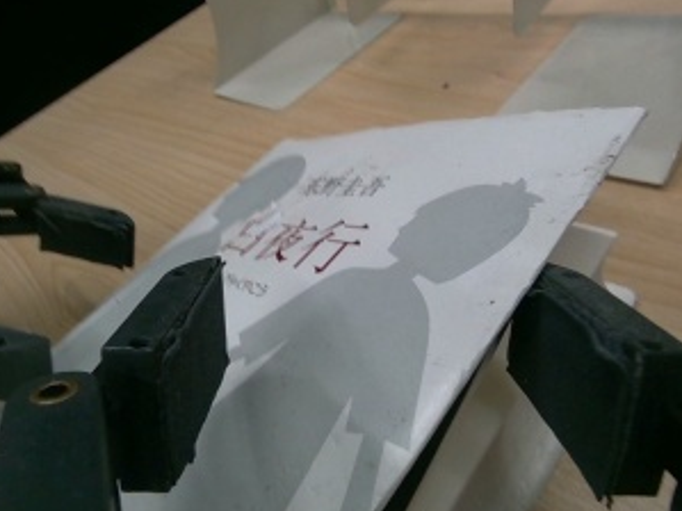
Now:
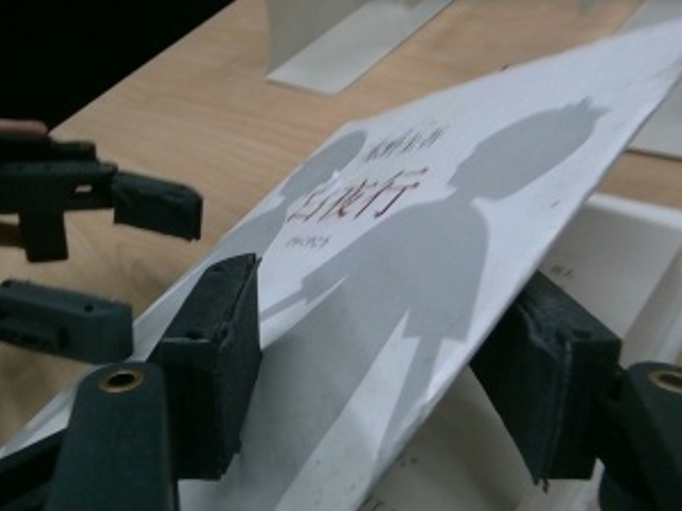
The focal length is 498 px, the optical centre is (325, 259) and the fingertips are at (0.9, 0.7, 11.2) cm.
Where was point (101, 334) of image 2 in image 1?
[15, 368]
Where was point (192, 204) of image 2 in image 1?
[123, 231]
